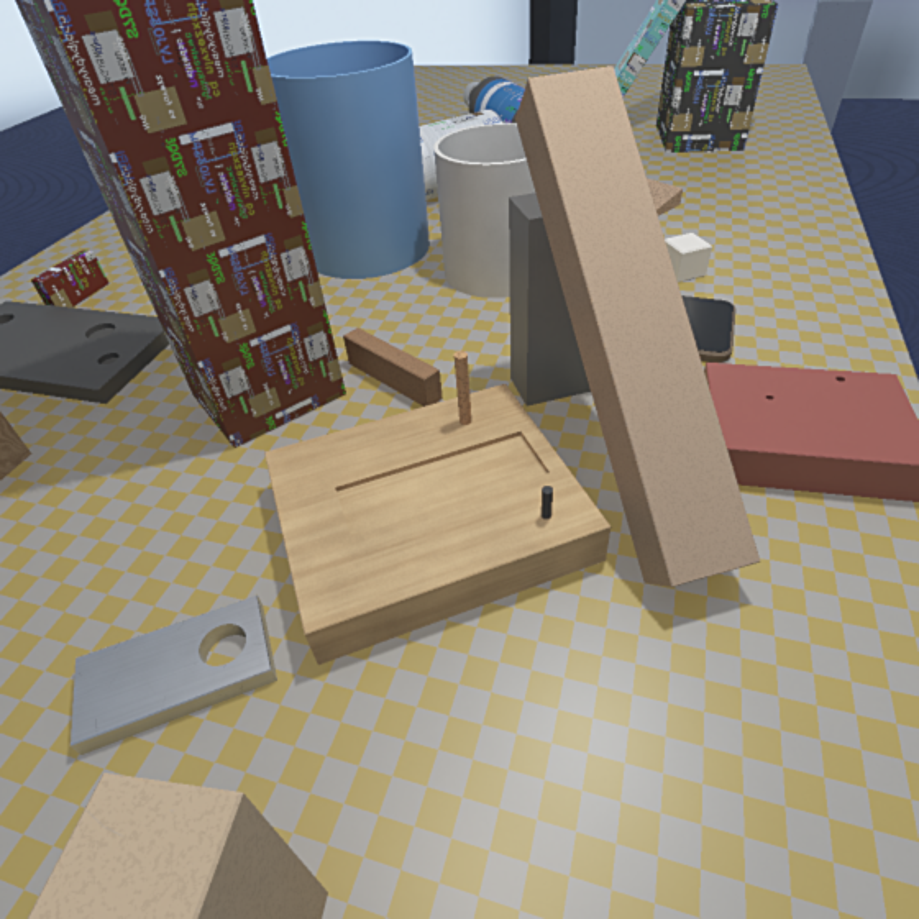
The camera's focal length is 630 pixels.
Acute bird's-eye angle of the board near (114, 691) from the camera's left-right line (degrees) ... 22
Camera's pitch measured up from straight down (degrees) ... 46
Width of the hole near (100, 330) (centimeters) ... 2.2
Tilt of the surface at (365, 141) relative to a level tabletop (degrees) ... 90
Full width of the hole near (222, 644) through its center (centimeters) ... 2.0
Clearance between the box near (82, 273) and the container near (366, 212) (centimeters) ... 17.1
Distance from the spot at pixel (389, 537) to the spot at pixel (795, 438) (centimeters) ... 21.1
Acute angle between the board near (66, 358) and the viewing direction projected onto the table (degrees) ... 71
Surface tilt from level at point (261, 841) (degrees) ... 90
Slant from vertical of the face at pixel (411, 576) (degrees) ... 90
